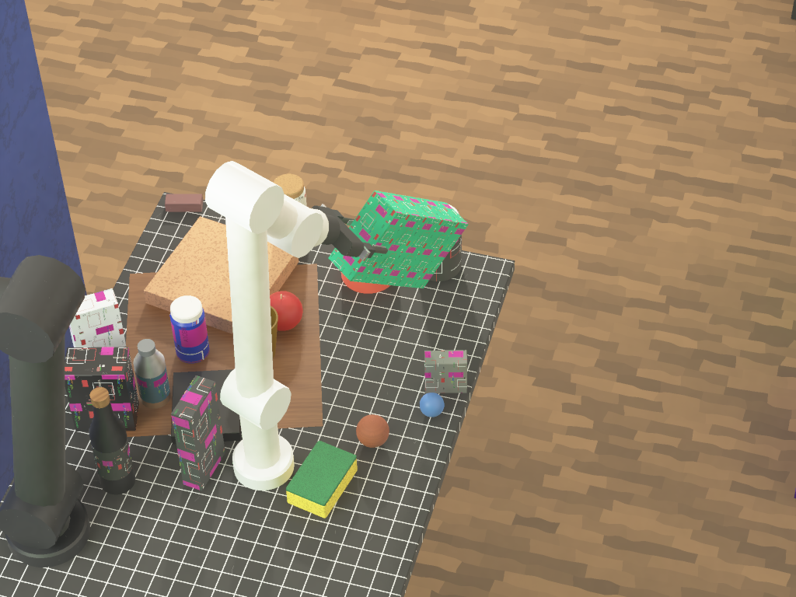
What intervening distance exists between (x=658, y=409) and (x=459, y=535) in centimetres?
54.5

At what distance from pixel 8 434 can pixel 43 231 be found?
1.348 feet

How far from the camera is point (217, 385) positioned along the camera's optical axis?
10.796ft

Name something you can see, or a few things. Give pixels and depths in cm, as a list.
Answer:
- box (404, 238): 313.7 cm

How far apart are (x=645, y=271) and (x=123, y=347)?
5.125ft

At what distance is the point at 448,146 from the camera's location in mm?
4637

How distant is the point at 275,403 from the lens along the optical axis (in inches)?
119.28

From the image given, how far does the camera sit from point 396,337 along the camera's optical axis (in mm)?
3388

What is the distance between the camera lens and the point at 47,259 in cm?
265.7

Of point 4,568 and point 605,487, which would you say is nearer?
point 4,568

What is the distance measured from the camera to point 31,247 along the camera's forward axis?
11.961ft

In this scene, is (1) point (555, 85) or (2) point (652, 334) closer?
(2) point (652, 334)

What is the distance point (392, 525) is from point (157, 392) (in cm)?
48.5

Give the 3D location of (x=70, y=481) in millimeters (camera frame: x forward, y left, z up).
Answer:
(3037, 530, -296)

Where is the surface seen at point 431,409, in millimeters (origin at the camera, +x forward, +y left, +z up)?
(3235, -57, -191)

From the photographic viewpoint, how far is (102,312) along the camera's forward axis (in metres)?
3.226

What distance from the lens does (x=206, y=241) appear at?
11.512ft

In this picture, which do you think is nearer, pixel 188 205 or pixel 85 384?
pixel 85 384
